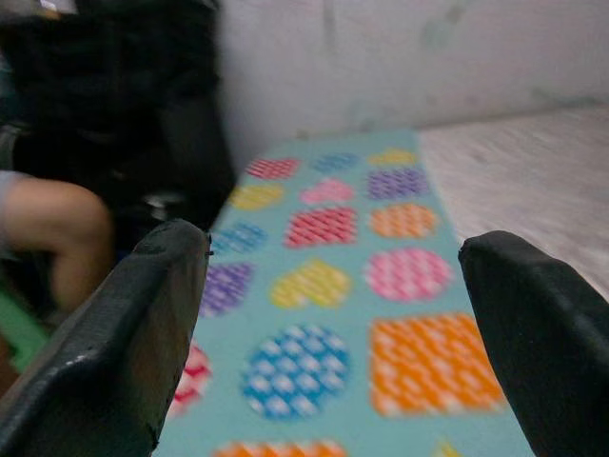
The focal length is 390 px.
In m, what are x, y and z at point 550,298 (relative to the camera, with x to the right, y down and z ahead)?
(0.043, 0.013, 0.068)

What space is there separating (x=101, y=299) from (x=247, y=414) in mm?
422

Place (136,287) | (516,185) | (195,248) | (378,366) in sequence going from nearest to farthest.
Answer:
(136,287)
(195,248)
(378,366)
(516,185)

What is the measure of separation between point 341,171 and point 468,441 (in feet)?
2.35

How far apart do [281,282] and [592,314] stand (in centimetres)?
58.9

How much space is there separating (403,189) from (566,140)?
0.44 meters

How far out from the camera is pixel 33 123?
0.96m

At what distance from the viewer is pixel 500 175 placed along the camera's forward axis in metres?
0.84

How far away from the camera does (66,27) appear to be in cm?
85.0

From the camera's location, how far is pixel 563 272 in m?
0.07

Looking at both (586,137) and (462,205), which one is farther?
(586,137)

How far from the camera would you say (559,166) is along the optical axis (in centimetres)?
83.0

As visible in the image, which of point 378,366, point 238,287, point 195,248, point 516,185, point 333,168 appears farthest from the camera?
point 333,168

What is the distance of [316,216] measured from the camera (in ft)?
2.67

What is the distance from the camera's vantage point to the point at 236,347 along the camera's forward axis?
52.6 cm

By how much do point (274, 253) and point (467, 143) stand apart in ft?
2.10

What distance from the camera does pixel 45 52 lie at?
0.88m

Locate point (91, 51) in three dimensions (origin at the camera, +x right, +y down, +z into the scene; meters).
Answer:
(-0.477, -0.387, 0.867)

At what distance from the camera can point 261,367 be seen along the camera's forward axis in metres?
0.49

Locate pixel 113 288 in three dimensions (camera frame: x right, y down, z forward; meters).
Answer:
(-0.032, 0.011, 0.066)

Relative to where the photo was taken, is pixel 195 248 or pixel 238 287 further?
pixel 238 287

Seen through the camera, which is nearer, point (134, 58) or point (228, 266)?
point (228, 266)

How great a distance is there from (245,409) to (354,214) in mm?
453
